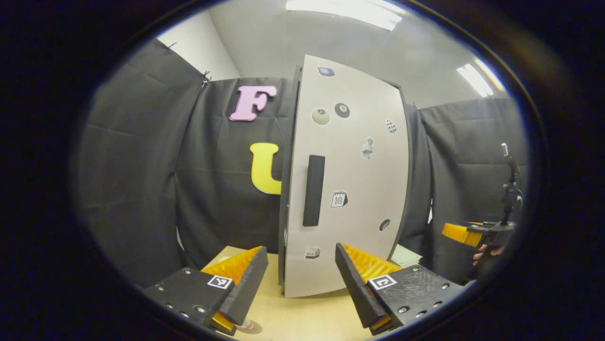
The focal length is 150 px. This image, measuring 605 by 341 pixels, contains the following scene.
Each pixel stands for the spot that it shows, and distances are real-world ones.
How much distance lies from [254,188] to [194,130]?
1.977 feet

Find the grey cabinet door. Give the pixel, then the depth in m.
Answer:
[349,180], 0.396 m

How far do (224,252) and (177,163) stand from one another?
27.24 inches

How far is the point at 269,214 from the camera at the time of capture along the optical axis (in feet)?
2.59

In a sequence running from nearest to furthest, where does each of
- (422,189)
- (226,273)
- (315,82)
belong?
(226,273)
(315,82)
(422,189)

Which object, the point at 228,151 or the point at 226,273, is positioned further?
the point at 228,151

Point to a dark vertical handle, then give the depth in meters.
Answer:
[314, 190], 0.357 meters

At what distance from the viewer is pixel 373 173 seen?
415mm

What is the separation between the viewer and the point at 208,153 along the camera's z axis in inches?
30.45

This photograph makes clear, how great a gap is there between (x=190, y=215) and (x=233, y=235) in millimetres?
312

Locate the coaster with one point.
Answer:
(252, 327)

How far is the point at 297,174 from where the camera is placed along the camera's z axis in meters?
0.37

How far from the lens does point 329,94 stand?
0.38 meters

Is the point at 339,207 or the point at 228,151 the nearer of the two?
the point at 339,207

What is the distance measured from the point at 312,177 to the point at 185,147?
0.88m

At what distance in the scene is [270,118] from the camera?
34.35 inches

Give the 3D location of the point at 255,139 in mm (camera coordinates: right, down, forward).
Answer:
(-269, -224, 835)

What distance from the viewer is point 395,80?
141.1 centimetres

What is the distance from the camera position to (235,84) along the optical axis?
86.0 cm

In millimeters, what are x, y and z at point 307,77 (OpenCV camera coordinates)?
(17, -327, 372)
